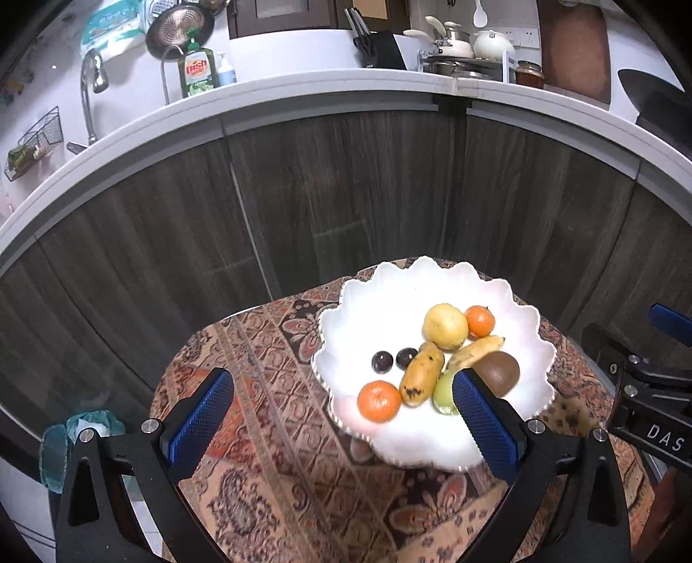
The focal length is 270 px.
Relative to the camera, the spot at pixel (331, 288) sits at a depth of 437 mm.
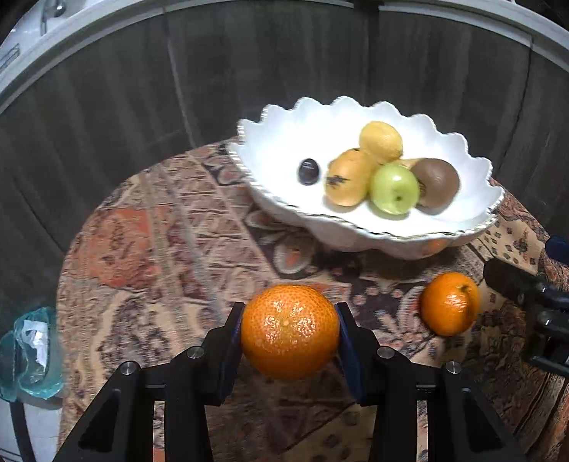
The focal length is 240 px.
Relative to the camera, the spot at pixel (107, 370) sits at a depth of 122 mm.
